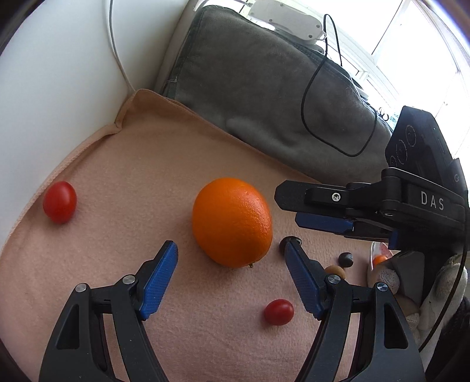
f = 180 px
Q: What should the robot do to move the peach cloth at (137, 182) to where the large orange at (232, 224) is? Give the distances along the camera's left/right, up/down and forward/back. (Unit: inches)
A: 3.6 to the right, 1.3 down, 1.5 back
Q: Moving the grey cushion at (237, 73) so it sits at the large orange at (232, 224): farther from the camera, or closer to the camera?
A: closer
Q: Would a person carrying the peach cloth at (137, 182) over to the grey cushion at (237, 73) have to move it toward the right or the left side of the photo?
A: right
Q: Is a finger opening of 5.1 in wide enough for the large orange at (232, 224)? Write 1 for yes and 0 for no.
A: 1
